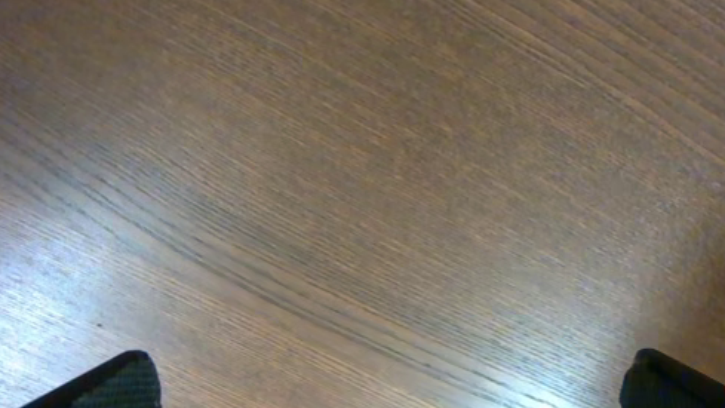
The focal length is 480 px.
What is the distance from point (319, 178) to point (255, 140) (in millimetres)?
35

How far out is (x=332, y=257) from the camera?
24.2cm

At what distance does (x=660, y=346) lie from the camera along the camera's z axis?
234mm

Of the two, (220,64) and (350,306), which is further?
(350,306)

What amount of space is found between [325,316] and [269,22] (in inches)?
5.70

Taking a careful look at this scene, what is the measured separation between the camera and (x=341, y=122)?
22.5cm

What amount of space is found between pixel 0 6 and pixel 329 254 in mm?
188

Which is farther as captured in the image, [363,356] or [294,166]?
[363,356]

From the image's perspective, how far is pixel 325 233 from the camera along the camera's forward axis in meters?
0.240

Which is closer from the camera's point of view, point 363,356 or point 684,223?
point 684,223

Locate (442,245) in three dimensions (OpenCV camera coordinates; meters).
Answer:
(0.039, 0.020, 0.234)

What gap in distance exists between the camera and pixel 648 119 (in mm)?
207

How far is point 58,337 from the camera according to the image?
0.274 meters

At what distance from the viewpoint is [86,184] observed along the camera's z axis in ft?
0.814

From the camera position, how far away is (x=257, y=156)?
0.234 m

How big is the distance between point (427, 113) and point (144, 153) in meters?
0.138

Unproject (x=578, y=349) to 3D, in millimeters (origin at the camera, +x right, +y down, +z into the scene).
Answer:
(112, 75, 239)

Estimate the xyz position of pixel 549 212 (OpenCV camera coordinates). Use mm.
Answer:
(89, 4, 223)

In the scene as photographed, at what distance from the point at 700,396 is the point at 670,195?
0.176 m

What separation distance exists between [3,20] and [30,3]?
16 mm

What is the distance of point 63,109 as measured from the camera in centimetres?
24.0
